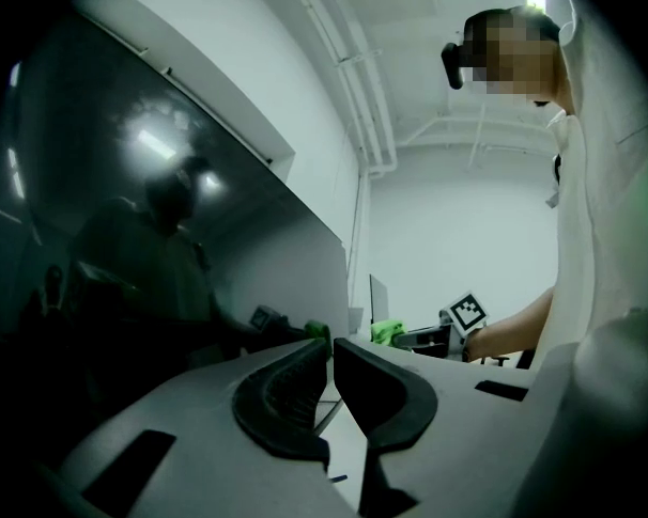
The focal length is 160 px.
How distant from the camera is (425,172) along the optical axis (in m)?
1.84

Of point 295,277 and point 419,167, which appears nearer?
point 295,277

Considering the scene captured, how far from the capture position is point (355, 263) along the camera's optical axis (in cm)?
161.3

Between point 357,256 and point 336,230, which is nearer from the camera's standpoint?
point 336,230

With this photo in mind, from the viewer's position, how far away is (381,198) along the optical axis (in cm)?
199.7

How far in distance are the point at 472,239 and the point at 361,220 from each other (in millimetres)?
1264

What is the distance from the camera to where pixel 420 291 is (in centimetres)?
148.9

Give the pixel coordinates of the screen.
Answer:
[141, 232]

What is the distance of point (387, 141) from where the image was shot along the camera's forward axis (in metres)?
1.54

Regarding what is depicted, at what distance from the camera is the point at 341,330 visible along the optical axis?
32.8 centimetres

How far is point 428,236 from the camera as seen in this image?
161.0 cm

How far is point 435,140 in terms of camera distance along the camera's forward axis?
1.72m

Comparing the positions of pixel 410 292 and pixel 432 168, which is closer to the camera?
pixel 410 292

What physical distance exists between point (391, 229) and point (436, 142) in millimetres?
1576

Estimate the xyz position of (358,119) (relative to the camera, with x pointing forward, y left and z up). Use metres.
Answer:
(1.353, -0.358, 1.467)

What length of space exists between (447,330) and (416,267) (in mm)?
1526

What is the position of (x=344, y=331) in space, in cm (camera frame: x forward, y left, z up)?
(34.4, -4.7, -16.4)

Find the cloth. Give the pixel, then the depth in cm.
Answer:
(386, 331), 32.5 cm

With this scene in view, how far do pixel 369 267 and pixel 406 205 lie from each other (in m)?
0.92
